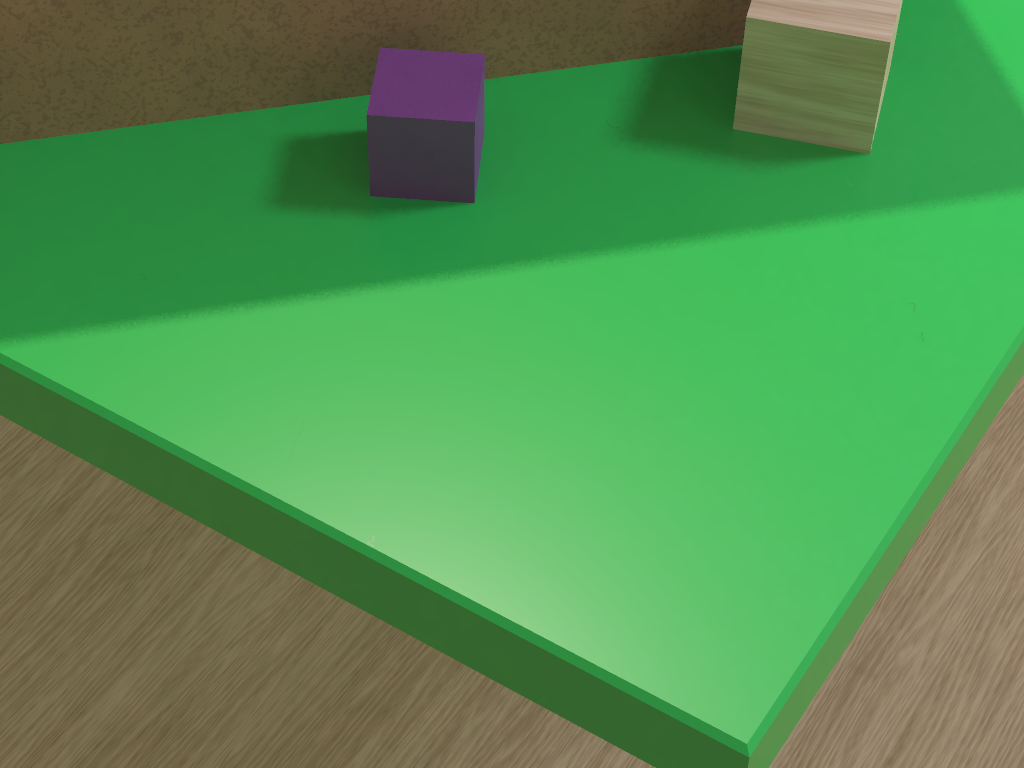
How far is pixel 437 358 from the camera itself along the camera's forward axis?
0.61 m

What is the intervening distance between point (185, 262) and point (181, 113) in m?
0.07

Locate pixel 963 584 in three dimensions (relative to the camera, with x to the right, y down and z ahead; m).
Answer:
(0.306, 0.136, 1.411)

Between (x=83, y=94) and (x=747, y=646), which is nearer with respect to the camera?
(x=747, y=646)

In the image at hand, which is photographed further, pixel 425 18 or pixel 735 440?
pixel 425 18

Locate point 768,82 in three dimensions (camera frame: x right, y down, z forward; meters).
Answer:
(0.082, -0.097, 0.668)

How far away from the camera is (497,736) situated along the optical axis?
1323mm

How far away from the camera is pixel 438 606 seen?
0.56 m

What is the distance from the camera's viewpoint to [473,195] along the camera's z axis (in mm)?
656

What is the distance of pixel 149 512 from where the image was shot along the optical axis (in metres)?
1.44

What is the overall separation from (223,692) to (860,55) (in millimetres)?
810

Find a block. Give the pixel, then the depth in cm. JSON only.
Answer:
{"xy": [816, 70], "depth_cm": 66.0}

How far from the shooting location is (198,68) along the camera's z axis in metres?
0.67

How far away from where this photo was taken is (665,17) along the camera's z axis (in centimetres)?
69.9

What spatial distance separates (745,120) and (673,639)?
0.21m

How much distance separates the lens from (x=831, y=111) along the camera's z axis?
0.67 m

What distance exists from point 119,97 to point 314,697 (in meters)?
0.73

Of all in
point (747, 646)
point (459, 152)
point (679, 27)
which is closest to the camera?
point (747, 646)
